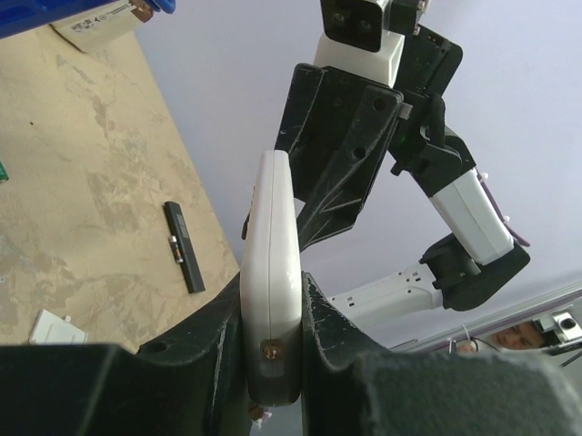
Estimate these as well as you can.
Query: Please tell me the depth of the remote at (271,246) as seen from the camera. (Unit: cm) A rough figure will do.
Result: 10 centimeters.
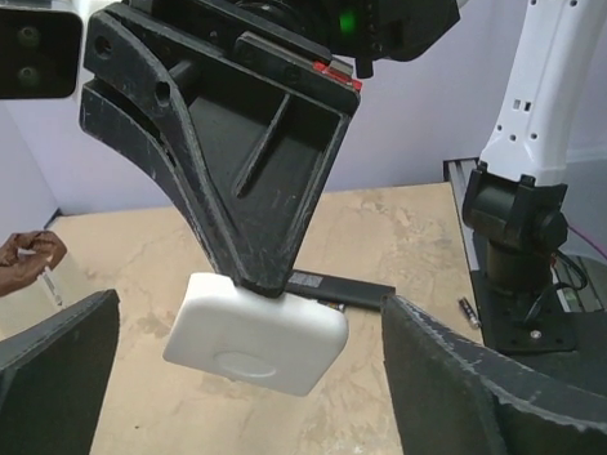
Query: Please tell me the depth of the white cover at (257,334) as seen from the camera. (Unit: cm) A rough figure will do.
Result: 14 centimeters.
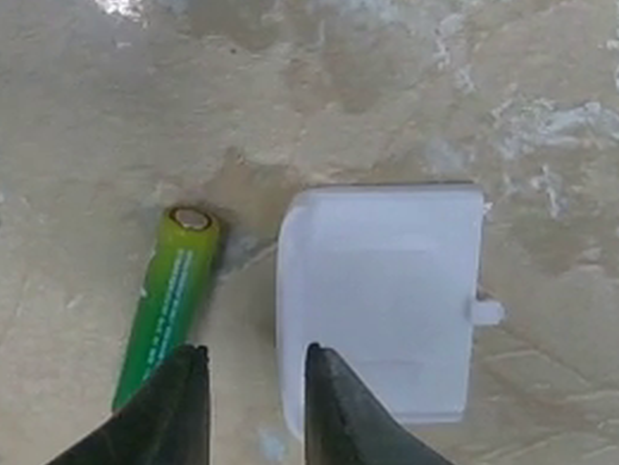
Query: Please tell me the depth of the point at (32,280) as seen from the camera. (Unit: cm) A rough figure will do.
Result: 17 centimeters.
